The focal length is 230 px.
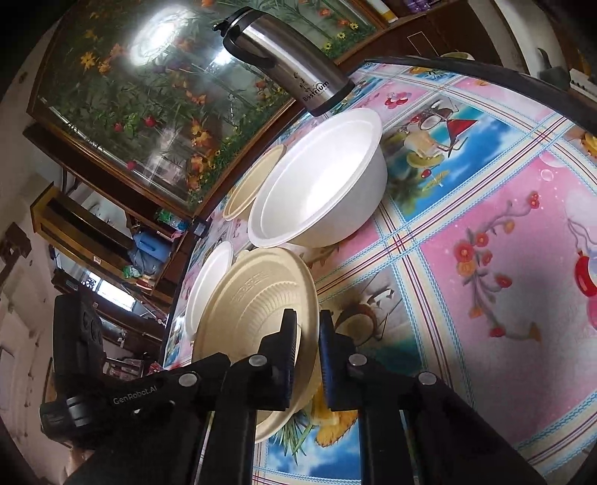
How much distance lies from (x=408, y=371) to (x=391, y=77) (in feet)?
1.374

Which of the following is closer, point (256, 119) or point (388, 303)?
point (388, 303)

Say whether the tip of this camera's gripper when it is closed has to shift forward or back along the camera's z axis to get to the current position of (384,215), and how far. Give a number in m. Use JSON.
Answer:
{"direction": "forward", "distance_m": 0.036}

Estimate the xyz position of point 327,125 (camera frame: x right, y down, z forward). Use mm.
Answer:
(23, -133, 205)

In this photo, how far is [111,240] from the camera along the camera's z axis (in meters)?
1.780

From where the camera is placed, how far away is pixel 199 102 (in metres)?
1.020

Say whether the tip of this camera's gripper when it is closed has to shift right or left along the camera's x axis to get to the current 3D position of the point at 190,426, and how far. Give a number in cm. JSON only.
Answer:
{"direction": "left", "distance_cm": 3.4}

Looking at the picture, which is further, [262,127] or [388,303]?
[262,127]

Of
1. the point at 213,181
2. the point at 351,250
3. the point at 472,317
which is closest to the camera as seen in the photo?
the point at 472,317

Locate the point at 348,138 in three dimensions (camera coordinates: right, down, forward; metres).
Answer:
(0.041, -0.110, 0.191)

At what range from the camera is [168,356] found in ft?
1.434

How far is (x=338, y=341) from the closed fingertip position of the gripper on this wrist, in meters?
0.039

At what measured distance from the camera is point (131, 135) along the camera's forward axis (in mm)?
1059

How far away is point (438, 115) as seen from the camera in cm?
16.3

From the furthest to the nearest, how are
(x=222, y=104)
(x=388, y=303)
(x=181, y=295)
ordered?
(x=222, y=104) > (x=181, y=295) > (x=388, y=303)

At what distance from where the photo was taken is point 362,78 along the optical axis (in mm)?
378

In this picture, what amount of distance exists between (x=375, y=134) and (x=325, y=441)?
19.4cm

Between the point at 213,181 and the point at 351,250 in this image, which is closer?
the point at 351,250

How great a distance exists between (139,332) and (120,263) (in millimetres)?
1914

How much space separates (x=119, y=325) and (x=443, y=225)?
14.231 feet

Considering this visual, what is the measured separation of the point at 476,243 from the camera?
10.1cm

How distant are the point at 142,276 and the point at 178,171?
112.4 centimetres

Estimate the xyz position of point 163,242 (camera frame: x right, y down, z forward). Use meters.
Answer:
(-1.184, -0.119, 1.670)

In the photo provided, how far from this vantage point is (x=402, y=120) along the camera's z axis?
8.02 inches

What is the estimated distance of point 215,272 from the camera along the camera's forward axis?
0.301 meters

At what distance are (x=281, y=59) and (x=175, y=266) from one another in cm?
173.0

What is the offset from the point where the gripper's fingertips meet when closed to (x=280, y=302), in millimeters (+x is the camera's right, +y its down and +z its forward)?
(-21, 1, 55)
